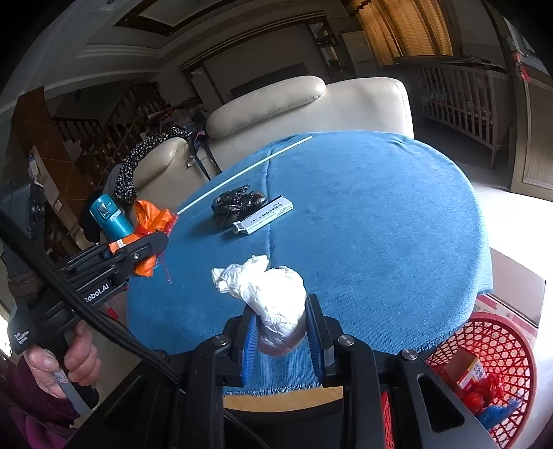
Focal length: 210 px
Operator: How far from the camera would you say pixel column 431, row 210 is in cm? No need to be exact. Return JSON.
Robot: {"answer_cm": 27}
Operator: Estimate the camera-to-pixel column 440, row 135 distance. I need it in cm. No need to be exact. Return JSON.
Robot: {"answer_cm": 159}
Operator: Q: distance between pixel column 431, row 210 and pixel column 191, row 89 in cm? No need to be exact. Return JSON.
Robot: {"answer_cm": 481}
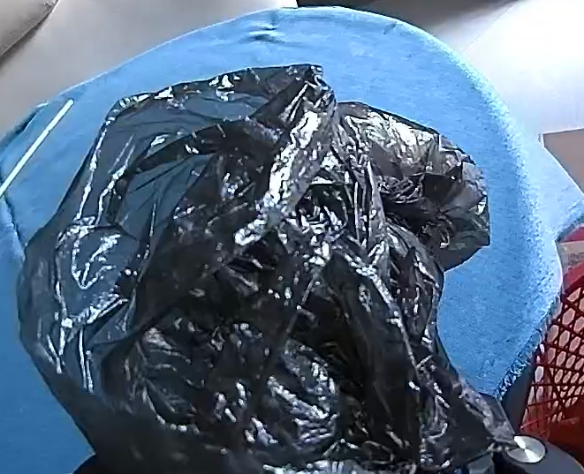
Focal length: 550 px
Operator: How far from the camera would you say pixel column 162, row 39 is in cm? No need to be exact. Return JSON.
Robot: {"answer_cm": 86}
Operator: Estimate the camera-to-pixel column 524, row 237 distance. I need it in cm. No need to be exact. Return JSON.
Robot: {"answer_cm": 31}
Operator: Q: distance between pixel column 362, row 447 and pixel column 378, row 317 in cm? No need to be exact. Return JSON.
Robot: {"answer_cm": 2}
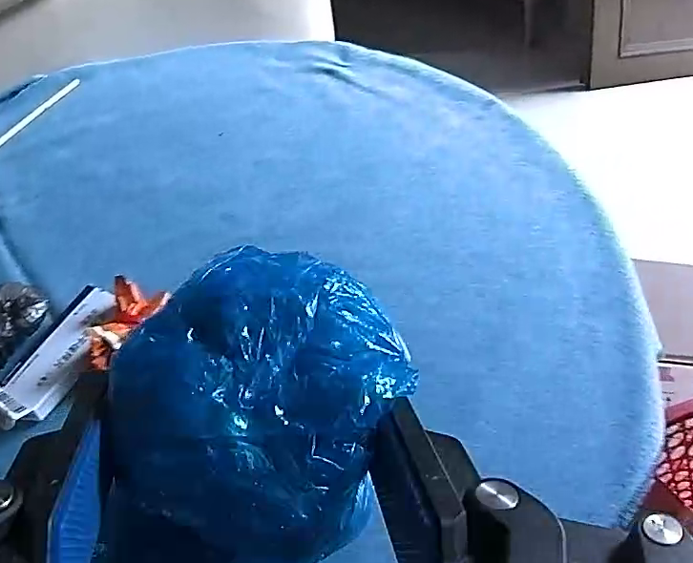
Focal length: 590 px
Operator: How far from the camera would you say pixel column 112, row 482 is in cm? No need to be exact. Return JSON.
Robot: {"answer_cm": 10}
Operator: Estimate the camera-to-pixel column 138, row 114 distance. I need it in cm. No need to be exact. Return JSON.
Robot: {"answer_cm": 60}
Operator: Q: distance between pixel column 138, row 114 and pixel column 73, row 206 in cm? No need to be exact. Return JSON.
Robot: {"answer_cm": 16}
